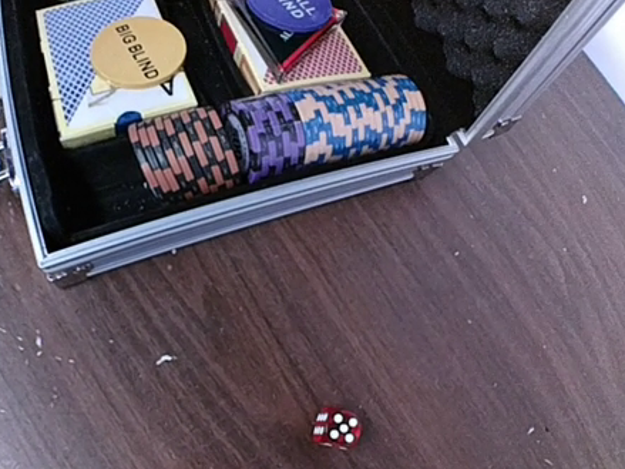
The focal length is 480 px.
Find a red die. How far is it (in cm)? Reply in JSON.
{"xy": [338, 428], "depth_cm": 19.3}
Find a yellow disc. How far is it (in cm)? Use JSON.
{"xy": [138, 52], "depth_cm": 20.5}
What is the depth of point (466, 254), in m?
0.25
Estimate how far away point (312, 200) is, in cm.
22.0
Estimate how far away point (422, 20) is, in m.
0.23
